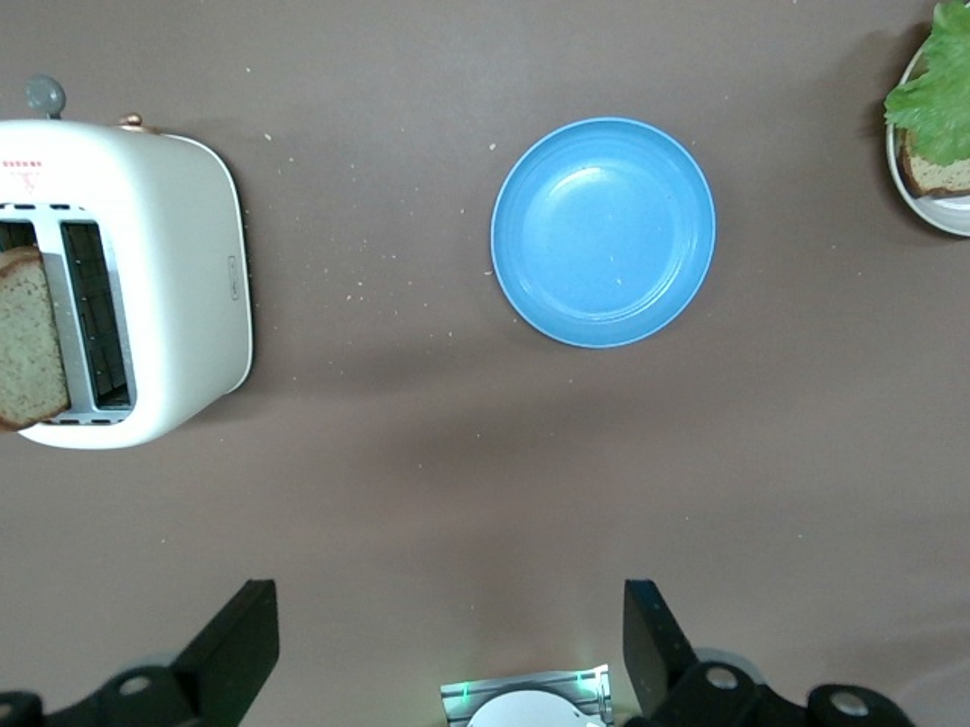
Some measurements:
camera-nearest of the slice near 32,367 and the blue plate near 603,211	The slice.
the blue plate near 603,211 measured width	7.8 inches.
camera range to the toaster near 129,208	14.6 inches.
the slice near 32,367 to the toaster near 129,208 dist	4.7 inches.
